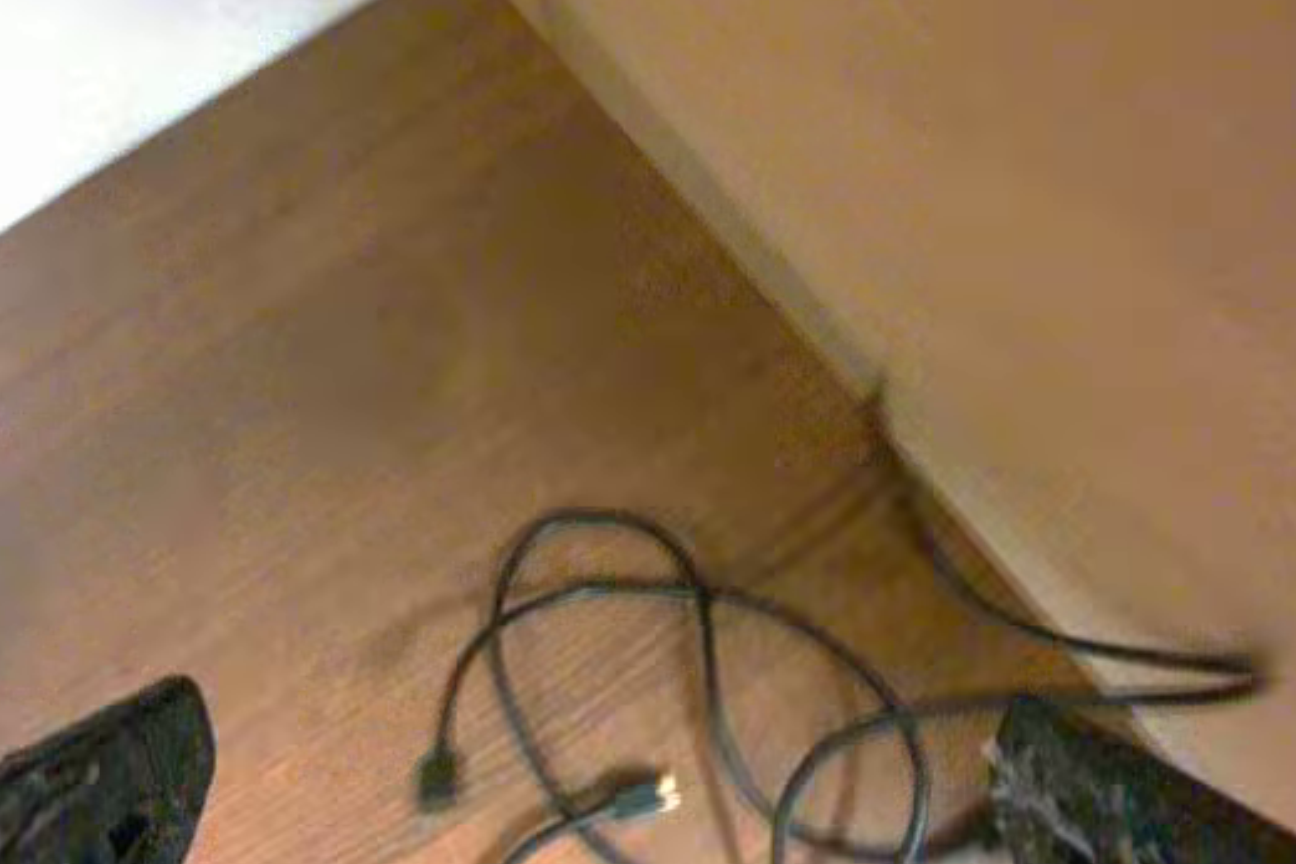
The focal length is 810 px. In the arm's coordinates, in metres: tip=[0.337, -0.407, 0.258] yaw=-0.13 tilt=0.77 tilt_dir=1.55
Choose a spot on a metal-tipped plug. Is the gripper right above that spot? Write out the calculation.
Metal-tipped plug: pixel (664, 793)
Where the gripper would land: (675, 719)
Error right in the image ≈ -0.006 m
Error up in the image ≈ -0.030 m
Image right, in the arm's axes = (cos(yaw), sin(yaw)) = (cos(-0.13), sin(-0.13)) = (0.992, -0.130)
Image up, in the arm's axes = (-sin(yaw), cos(yaw)) = (0.130, 0.992)
Move = error right × image right + error up × image up = -0.006 × (0.992, -0.130) + (-0.030) × (0.130, 0.992) = (-0.010, -0.029) m
Target = tip + move = (0.337, -0.407) + (-0.010, -0.029) = (0.327, -0.436) m
Length of the move = √((-0.010)² + (-0.029)²) = 0.031 m
Lined up (within 0.02 m)? 0.031 ≥ 0.02, so no
